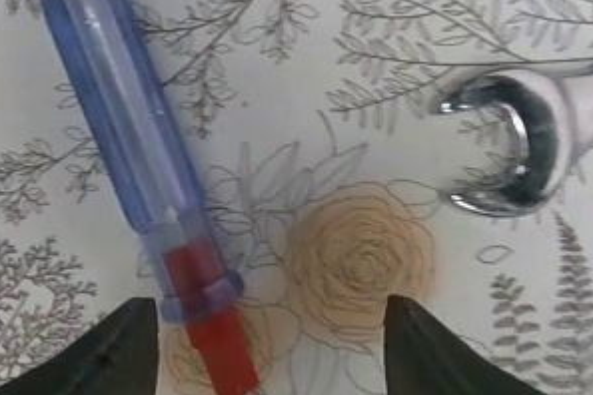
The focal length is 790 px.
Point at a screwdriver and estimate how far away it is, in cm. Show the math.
Position in the image: (86, 6)
Opposite edges: (163, 296), (230, 269)
Size in pixels = √((230 - 163)² + (296 - 269)²) = 72 px
Real size ≈ 1.7 cm
Depth = focal length × real size / size in pixels = 790 × 1.7 / 72 = 18.7 cm
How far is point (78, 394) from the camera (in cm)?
9.6
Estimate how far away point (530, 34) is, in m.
0.199
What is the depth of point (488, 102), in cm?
19.9
